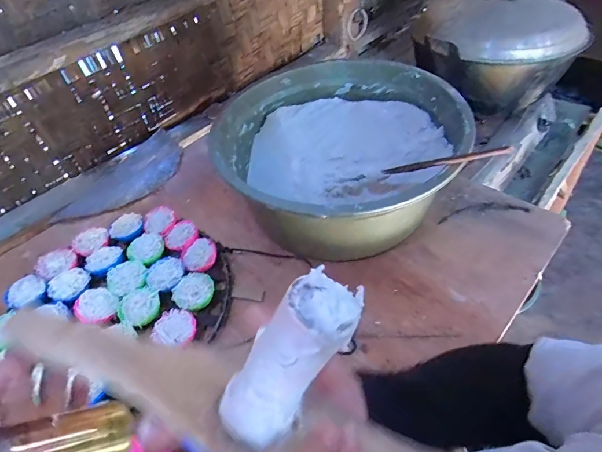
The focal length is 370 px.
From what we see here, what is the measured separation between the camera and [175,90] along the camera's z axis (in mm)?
938

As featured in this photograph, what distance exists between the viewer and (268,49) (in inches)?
42.93

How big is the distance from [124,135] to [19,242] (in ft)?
1.076

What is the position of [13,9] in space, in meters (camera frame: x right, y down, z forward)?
(-0.525, -0.394, 0.661)

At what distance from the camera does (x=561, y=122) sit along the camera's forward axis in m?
1.147

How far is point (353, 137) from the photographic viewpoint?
0.658m

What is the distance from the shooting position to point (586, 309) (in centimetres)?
135.2

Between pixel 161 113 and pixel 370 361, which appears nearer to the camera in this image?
pixel 370 361

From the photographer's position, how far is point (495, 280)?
1.919ft

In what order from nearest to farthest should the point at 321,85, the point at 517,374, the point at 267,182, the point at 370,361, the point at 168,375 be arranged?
the point at 168,375, the point at 517,374, the point at 370,361, the point at 267,182, the point at 321,85

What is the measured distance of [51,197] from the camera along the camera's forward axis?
2.689 ft

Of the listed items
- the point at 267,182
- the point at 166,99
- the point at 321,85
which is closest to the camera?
the point at 267,182

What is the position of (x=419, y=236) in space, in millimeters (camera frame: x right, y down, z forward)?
(199, 17, 643)

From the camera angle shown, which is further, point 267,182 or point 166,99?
point 166,99

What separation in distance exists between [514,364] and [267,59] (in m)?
1.021

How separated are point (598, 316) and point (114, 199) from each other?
5.110 feet

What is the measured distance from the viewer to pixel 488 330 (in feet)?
1.701

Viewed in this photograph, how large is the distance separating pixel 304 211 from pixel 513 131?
30.82 inches

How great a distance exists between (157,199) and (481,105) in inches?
33.52

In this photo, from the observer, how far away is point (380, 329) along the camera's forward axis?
54.0cm

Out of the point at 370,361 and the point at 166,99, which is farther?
the point at 166,99

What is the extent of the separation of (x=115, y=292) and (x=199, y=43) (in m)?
0.675

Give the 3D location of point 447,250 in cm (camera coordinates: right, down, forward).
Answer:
(24.2, 4.0, 63.1)
